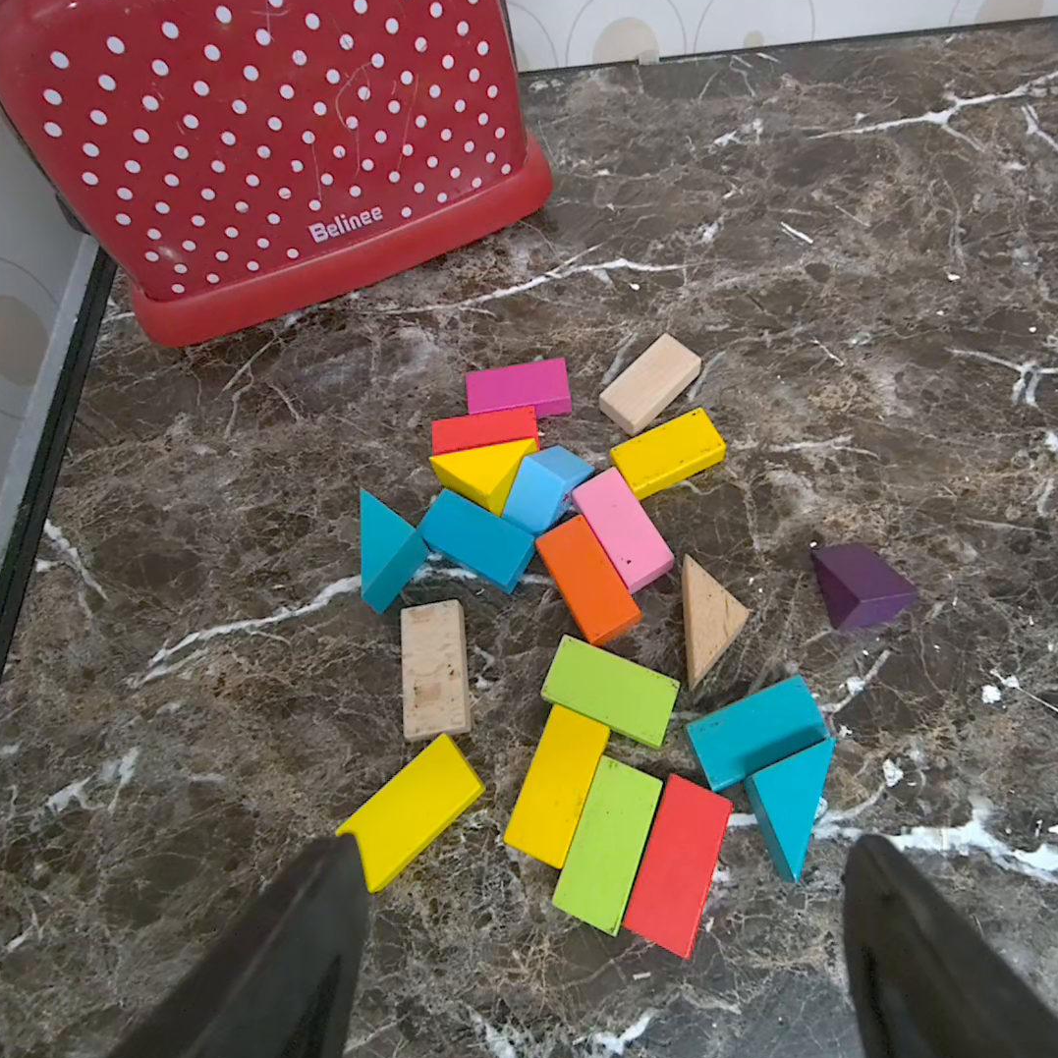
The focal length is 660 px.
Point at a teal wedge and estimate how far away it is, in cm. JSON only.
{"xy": [788, 797], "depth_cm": 27.6}
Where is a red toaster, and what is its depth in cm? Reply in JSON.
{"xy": [272, 114], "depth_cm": 33.6}
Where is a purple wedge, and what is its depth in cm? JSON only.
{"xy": [860, 582], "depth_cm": 31.4}
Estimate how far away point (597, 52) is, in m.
0.569
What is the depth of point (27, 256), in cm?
48.1
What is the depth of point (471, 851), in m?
0.299
